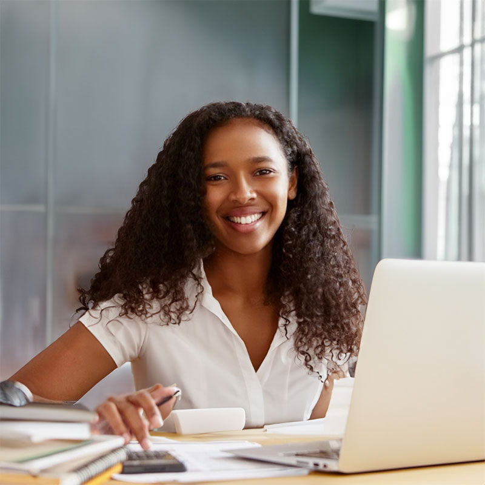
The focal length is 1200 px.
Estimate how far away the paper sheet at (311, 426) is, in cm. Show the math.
Edges: (268, 433), (353, 378)
True size ~ 10.1 cm
Apparent size = sqrt((353 - 268)**2 + (433 - 378)**2) = 101 px
Depth = focal length * true size / apparent size = 1200 * 10.1 / 101 = 120.0 cm
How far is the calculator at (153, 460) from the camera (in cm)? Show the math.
Edges: (121, 469), (185, 467)
True size ~ 6.3 cm
Apparent size = sqrt((185 - 121)**2 + (469 - 467)**2) = 64 px
Depth = focal length * true size / apparent size = 1200 * 6.3 / 64 = 118.1 cm
